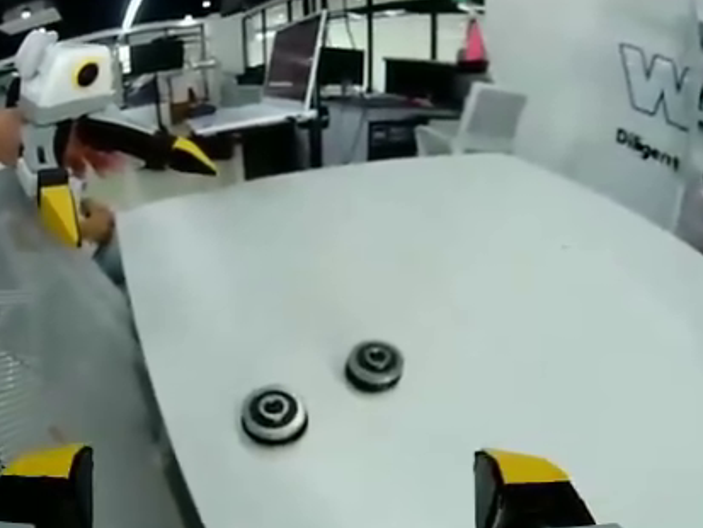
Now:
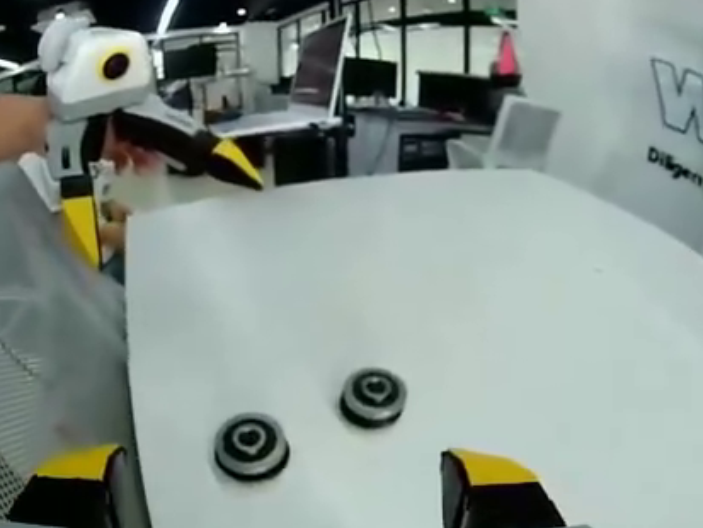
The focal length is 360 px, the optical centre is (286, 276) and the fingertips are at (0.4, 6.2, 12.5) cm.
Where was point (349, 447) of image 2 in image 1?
[357, 410]
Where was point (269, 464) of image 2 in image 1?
[292, 429]
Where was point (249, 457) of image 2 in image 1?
[274, 424]
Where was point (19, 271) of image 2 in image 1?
[7, 275]
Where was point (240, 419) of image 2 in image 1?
[264, 391]
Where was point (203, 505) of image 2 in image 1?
[236, 471]
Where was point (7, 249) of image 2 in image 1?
out of view
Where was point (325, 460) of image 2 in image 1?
[337, 424]
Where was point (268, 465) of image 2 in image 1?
[291, 430]
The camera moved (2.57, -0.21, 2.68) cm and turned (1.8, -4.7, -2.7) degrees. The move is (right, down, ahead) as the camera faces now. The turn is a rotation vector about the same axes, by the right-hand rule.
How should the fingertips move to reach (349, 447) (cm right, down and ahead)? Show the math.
In image 1: (357, 410)
Lens distortion: noticeable, but triangulation still works here
Without the rotation = (357, 410) rotated by (-1.8, 4.7, 2.7) degrees = (382, 430)
Parallax in x = 382 - 349 = 33 px
Pixels from centre = 382 - 286 = 96 px
Depth = (focal length * move right - pixels from centre * move ahead) / parallax = (360 * 2.57 - 96 * 2.68) / 33 = (925.2 - 257.28) / 33 = 667.92 / 33 = 20.2 cm
Right of the camera ≈ 3.9 cm
Down from the camera ≈ 10.5 cm
From the fingertips = (right, down, depth) - fingertips = (3.9, 10.5, 20.2) - (0.4, 6.2, 12.5) = (3.5, 4.3, 7.7) cm
Is that point where the fingertips would close? no
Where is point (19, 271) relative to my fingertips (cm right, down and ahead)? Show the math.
In image 1: (7, 275)
Lens distortion: too large to triangulate
Depth ≈ 23.2 cm
Right of the camera ≈ -21.4 cm
Down from the camera ≈ -0.4 cm
From the fingertips = (right, down, depth) - fingertips = (-21.4, -0.4, 23.2) - (0.4, 6.2, 12.5) = (-21.8, -6.6, 10.7) cm
Is that point where the fingertips would close? no
